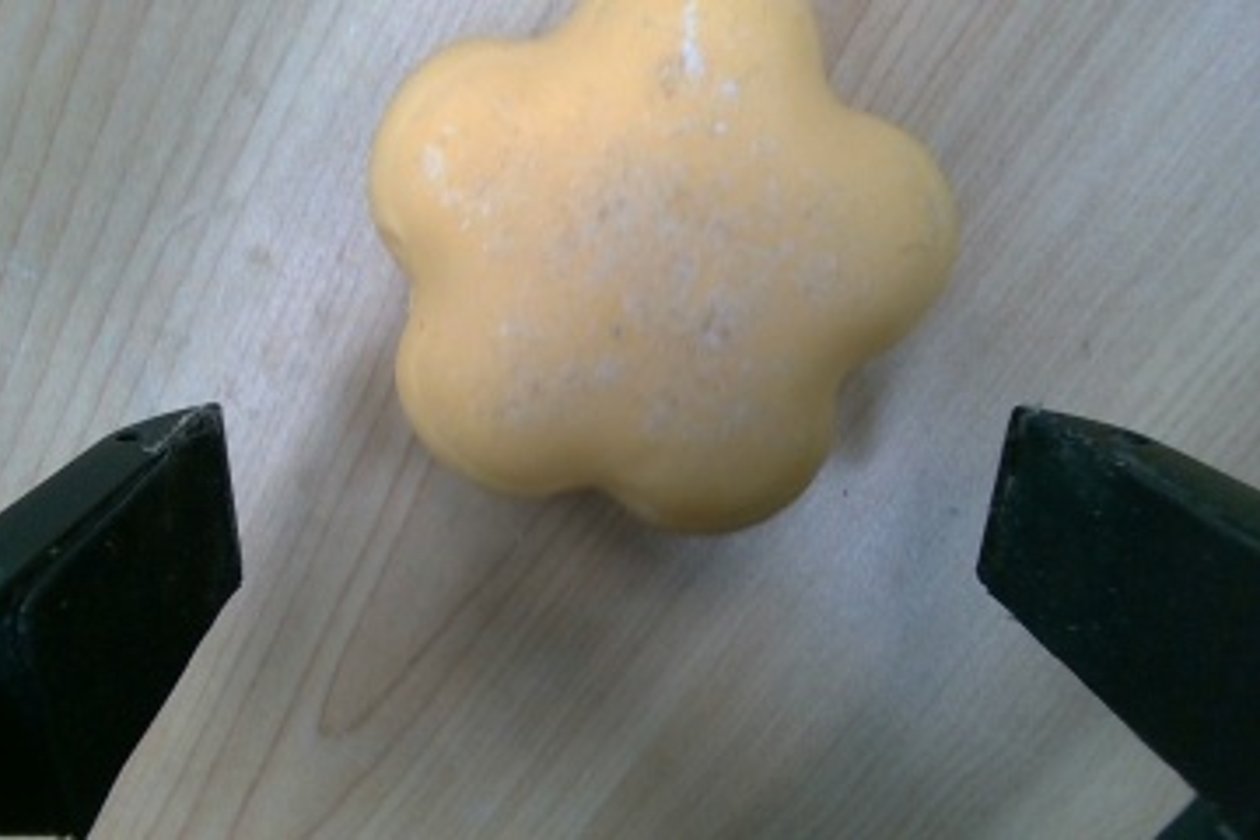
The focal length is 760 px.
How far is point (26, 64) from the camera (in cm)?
10.7
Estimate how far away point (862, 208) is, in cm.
7.3
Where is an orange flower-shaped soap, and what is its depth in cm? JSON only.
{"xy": [670, 232], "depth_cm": 7.3}
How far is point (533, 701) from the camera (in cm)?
12.6
